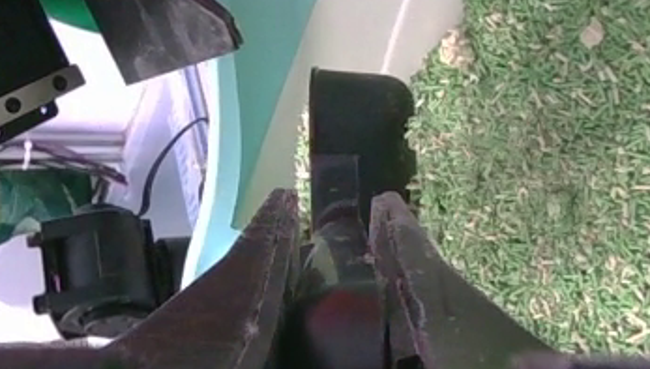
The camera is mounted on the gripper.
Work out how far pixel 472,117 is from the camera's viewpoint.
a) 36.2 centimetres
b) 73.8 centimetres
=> a
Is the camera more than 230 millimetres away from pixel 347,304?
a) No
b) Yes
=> a
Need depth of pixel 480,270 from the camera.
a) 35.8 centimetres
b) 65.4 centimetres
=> a
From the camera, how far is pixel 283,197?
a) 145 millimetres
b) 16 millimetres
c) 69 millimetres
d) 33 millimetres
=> a
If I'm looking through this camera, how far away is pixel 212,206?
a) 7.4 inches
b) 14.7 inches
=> b
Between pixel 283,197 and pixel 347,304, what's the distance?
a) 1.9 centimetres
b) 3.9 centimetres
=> b
